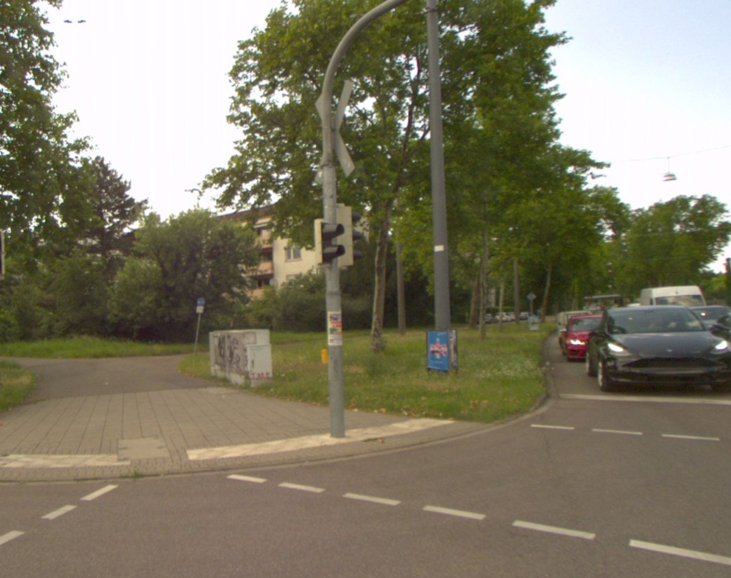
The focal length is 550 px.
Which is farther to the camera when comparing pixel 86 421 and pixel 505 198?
pixel 505 198

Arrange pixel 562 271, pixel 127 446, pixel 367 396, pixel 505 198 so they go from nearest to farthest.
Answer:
1. pixel 127 446
2. pixel 367 396
3. pixel 505 198
4. pixel 562 271

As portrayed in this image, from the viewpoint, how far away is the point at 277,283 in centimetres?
5824

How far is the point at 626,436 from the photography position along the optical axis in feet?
27.9

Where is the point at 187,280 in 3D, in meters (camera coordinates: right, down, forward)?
(-10.30, -0.57, 30.66)

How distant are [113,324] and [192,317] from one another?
25.1 feet

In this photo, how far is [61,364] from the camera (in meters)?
21.8

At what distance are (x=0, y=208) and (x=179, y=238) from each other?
1614 centimetres

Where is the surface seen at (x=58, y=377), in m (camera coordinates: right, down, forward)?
(-10.75, 3.06, 17.36)

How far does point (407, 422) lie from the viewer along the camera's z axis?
936cm

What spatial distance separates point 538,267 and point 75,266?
154 feet

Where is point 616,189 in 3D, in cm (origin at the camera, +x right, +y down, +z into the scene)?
(1582, -646, 4443)

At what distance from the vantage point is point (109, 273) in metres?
42.8

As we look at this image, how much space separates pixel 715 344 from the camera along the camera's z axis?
1188 cm

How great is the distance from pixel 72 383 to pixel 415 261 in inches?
1478

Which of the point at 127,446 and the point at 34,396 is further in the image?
the point at 34,396

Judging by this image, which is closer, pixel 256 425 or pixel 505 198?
pixel 256 425

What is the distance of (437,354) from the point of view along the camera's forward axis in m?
13.3

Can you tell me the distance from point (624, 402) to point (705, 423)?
7.09ft

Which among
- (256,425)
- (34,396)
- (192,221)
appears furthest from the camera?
(192,221)

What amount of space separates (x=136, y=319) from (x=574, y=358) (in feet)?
76.2

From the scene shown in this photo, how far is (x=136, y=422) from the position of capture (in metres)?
9.40

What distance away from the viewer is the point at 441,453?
7.39 m
